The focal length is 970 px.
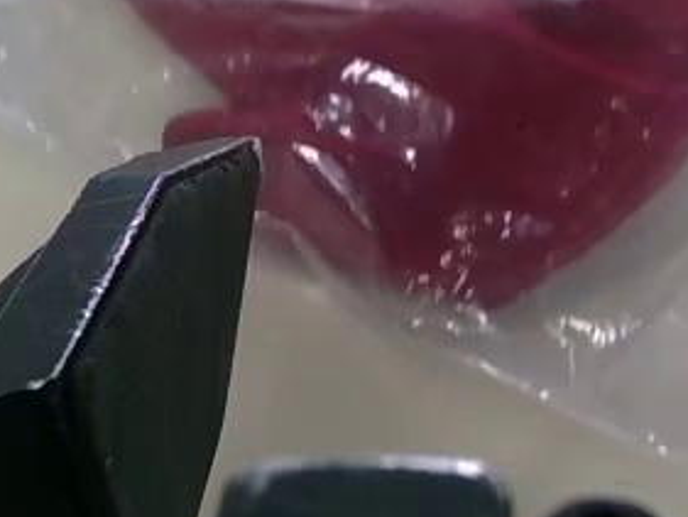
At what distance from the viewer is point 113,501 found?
0.217ft

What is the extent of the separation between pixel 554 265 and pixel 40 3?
144mm

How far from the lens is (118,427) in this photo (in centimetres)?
6.6

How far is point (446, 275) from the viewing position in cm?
20.3

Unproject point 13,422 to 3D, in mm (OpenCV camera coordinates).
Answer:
(-19, 9, 62)

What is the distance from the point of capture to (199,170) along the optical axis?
8.5 cm

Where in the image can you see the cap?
[449,57]

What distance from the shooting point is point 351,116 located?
208 mm

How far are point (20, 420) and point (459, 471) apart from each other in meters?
0.026

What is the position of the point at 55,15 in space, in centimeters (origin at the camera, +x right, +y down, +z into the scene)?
(-7.1, -6.1, 24.6)

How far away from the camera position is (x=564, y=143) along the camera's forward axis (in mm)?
207

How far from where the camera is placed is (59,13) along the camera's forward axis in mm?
246

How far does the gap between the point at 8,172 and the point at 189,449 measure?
0.160 metres

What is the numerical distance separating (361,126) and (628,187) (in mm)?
60

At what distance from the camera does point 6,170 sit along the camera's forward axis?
0.224 m
